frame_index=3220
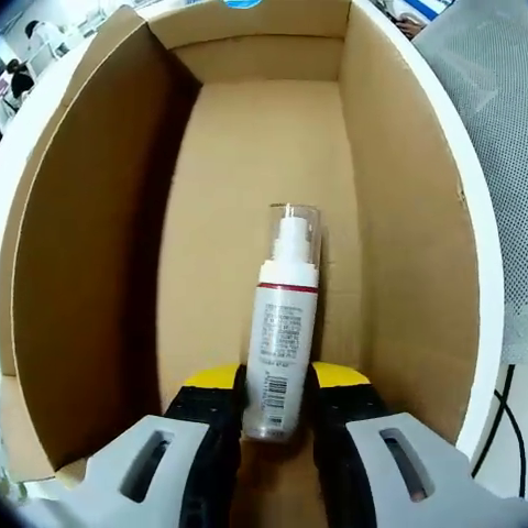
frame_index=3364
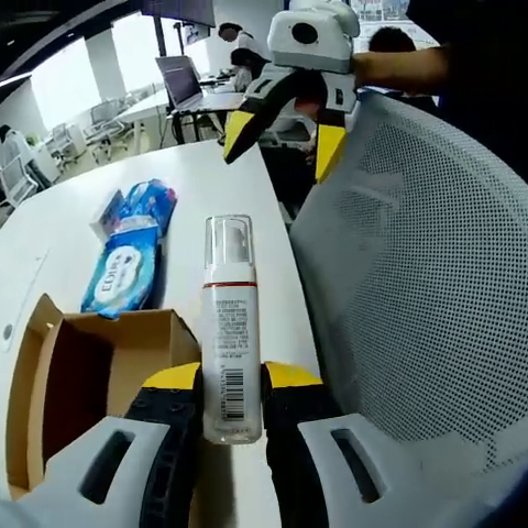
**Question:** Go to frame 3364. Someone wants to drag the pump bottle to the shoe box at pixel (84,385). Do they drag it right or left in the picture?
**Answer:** left

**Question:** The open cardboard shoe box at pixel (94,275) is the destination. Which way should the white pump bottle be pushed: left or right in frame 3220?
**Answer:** left

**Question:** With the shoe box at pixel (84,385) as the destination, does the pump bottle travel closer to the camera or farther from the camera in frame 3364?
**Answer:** farther

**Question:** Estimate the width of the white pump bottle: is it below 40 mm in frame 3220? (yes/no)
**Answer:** Yes

